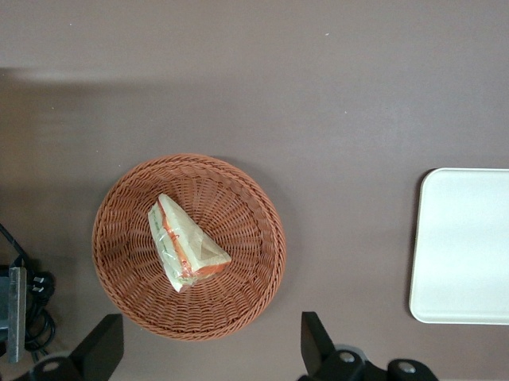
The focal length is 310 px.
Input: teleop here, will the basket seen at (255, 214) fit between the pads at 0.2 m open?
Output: no
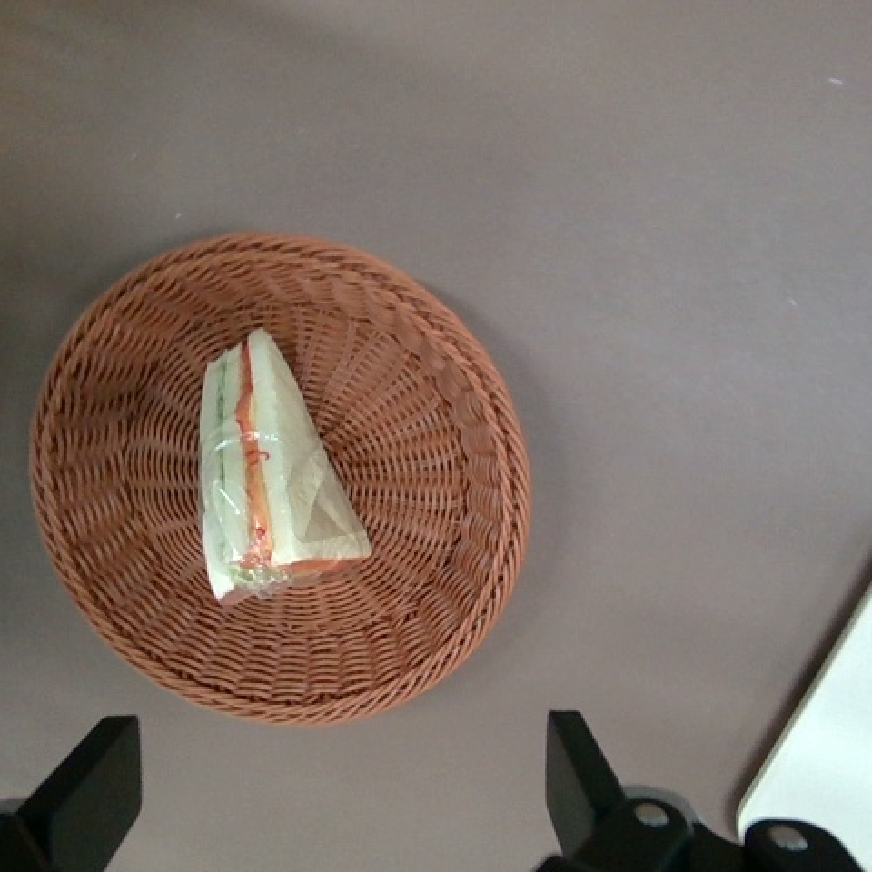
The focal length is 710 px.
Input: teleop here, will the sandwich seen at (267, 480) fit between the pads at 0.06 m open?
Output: no
